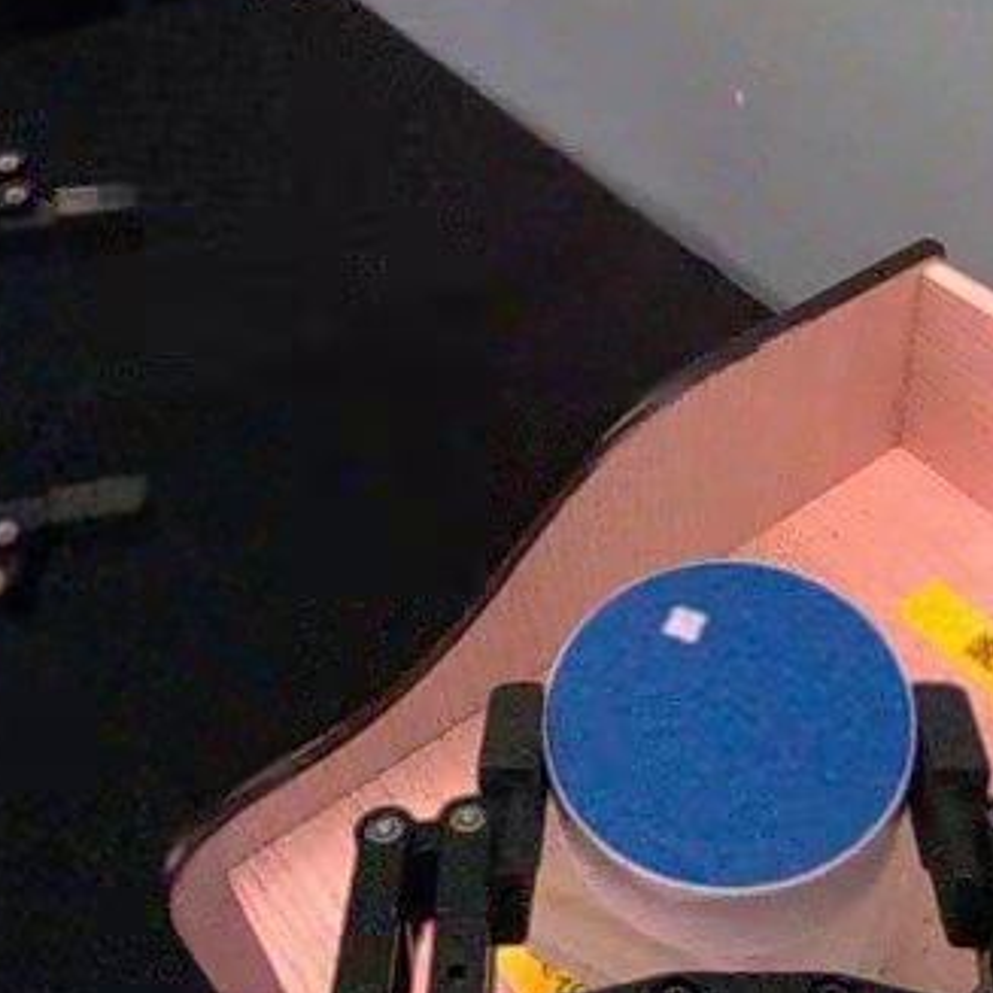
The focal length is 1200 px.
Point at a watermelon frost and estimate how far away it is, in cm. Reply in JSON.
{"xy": [727, 727], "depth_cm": 14.9}
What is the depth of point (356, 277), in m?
0.494
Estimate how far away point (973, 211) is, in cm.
36.2
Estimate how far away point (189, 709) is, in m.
0.338
